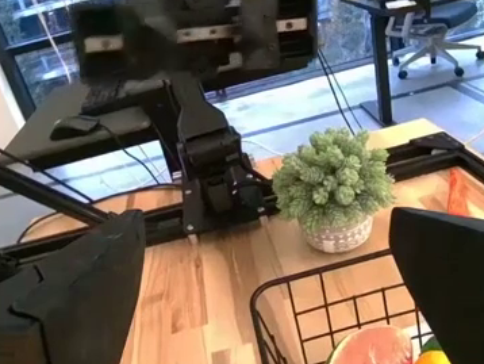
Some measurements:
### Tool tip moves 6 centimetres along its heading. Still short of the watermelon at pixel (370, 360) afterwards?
Yes

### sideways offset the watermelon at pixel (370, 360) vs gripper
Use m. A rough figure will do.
Right by 0.09 metres

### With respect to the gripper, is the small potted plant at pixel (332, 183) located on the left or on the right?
Right

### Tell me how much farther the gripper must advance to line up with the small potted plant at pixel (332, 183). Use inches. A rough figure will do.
14 inches

